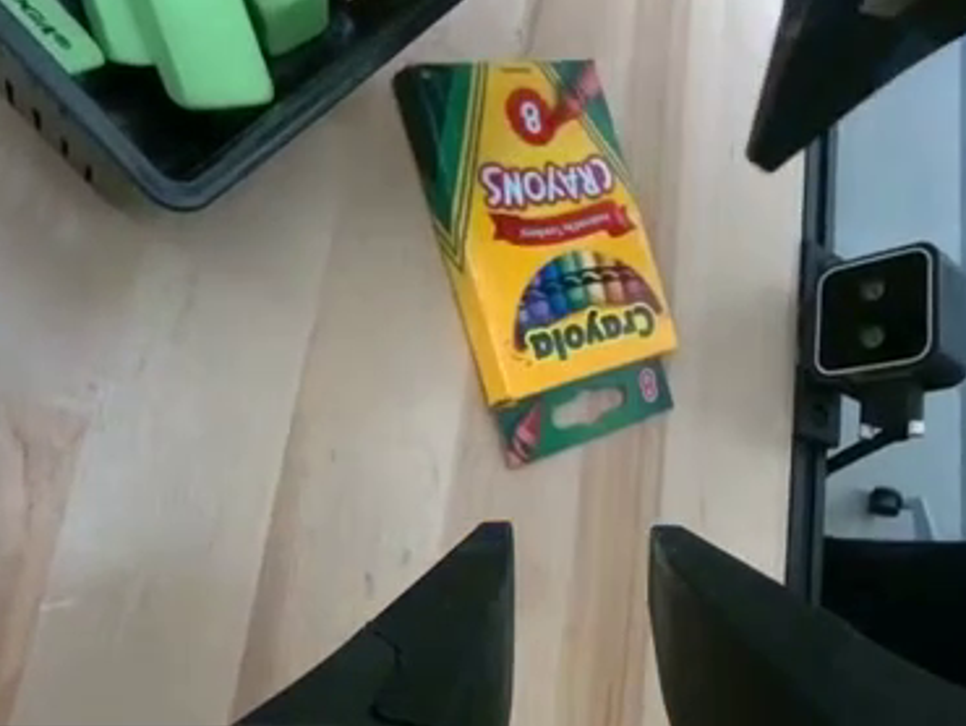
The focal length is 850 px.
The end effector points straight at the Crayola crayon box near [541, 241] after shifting 0.0 cm left and 1.7 cm up.
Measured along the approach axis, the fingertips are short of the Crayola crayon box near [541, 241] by 15.1 cm.
